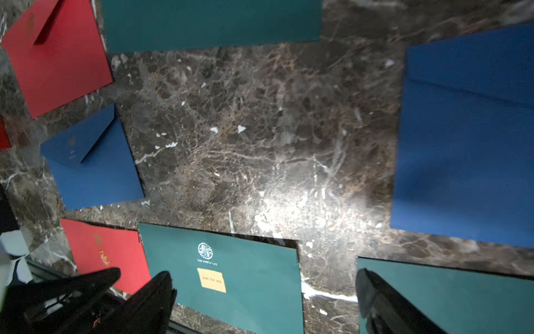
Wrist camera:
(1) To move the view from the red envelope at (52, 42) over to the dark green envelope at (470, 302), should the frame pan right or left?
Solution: right
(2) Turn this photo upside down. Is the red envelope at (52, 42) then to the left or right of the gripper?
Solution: right
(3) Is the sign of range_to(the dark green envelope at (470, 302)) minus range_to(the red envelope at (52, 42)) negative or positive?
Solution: negative
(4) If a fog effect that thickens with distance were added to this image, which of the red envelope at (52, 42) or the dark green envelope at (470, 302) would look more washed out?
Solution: the red envelope
